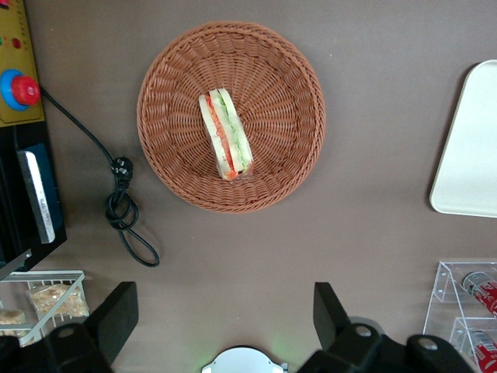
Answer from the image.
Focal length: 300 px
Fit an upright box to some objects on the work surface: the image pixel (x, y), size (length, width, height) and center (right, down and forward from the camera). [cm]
black power cord: [122, 213]; [35.8, 9.2, 3.1]; [-24.4, -1.8, 54.0] cm

